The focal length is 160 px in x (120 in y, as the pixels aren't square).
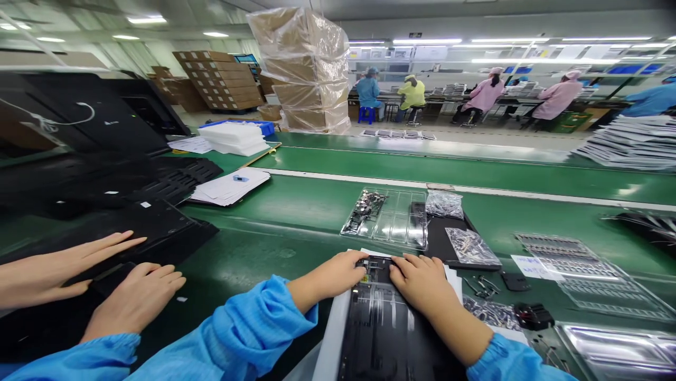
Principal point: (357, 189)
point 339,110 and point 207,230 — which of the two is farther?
point 339,110

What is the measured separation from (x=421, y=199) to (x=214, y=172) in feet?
2.698

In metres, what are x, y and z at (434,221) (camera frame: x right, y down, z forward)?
(0.226, 0.124, 0.479)

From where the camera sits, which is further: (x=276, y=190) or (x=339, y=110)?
(x=339, y=110)

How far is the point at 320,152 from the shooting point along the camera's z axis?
1.936m

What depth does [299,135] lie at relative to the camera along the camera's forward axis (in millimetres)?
1348

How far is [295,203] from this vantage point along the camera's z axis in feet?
1.900

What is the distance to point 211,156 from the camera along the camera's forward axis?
0.836 m

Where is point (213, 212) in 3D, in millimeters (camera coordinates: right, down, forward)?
(-464, 101, 529)

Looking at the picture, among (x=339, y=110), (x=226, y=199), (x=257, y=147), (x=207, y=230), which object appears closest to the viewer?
(x=207, y=230)

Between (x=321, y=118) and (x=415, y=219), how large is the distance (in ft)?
3.713

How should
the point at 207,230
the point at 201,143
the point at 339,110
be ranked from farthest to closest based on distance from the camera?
the point at 339,110, the point at 201,143, the point at 207,230

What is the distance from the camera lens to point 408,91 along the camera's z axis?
3305 millimetres

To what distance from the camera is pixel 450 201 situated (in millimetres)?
541

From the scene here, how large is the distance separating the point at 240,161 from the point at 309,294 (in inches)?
33.52

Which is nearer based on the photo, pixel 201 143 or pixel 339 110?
pixel 201 143

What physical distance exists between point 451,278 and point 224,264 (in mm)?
495

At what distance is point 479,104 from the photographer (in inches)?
119.10

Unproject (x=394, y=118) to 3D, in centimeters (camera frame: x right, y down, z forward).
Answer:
(94.8, -232.9, 409.2)

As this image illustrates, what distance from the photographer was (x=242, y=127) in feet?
2.920

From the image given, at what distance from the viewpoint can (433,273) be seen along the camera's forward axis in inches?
10.91

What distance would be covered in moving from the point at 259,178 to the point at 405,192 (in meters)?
0.557

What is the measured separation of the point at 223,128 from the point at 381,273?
113.9 centimetres
